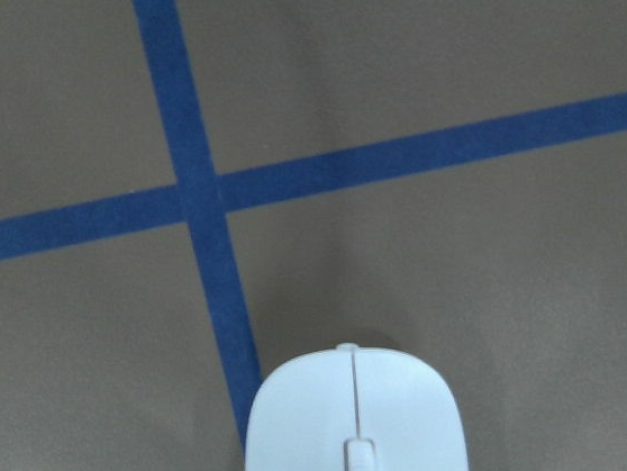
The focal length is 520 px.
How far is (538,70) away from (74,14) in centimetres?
12.5

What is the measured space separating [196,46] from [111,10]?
23mm

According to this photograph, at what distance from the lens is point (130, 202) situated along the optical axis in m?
0.144

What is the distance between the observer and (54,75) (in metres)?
0.140

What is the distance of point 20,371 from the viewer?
0.493 feet

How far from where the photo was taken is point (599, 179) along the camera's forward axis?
0.148 metres

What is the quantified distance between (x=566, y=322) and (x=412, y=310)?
46 millimetres

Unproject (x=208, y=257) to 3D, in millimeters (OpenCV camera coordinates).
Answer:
(-29, 6, 146)

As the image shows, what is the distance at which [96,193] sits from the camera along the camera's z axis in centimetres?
14.3

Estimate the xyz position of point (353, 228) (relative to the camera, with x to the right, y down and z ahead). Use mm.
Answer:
(11, -2, 145)

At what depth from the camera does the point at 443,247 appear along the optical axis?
0.145m

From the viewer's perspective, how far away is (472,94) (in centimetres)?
14.4

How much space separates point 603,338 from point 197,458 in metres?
0.127

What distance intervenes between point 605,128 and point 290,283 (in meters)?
0.100

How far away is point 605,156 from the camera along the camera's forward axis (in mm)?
147

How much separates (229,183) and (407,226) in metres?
0.050

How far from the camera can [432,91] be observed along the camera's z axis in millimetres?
144

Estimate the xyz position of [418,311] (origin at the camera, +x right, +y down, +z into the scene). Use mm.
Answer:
(30, 22, 149)
